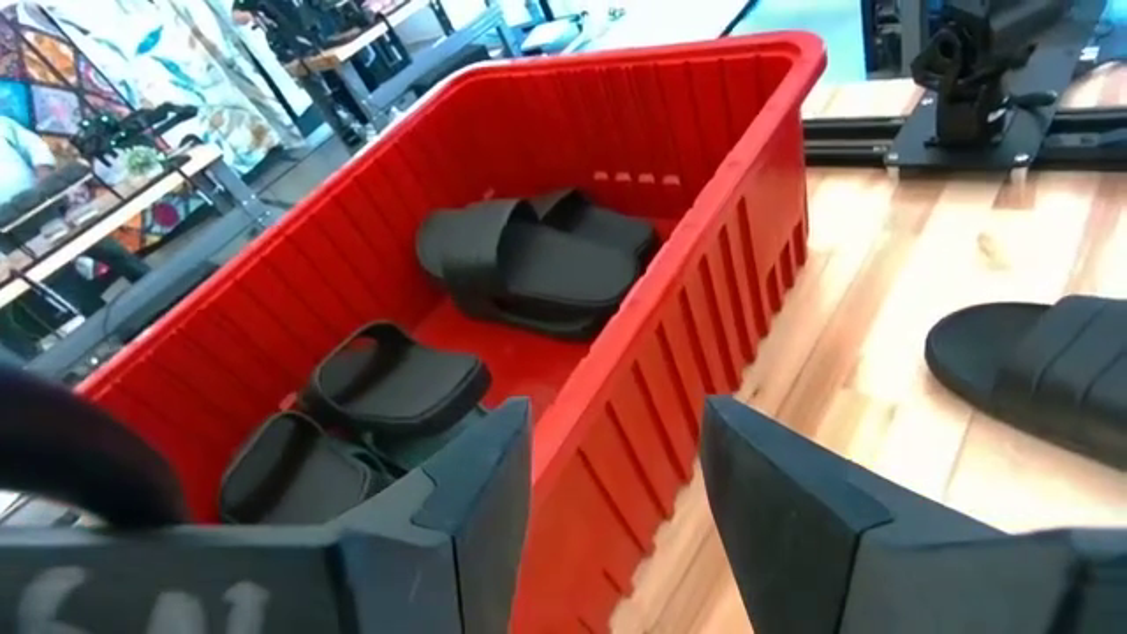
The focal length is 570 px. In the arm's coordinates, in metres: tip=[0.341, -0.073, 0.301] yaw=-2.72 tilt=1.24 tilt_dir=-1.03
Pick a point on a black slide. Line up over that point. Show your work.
Black slide: at (1027, 358)
Going straight down, the gripper lands: below the picture
Offset right in the picture ≈ 0.207 m
Offset up in the picture ≈ 0.186 m
Picture right, in the arm's axes = (cos(yaw), sin(yaw)) = (cos(-2.72), sin(-2.72)) = (-0.912, -0.409)
Picture up, in the arm's axes = (-sin(yaw), cos(yaw)) = (0.409, -0.912)
Move = offset right * picture right + offset up * picture up = 0.207 * (-0.912, -0.409) + 0.186 * (0.409, -0.912) = (-0.113, -0.254) m
Goal = tip + move = (0.341, -0.073) + (-0.113, -0.254) = (0.228, -0.327) m
Length of the move = sqrt((-0.113)^2 + (-0.254)^2) = 0.278 m
Lined up already (within 0.02 m)? 0.278 >= 0.02, so no
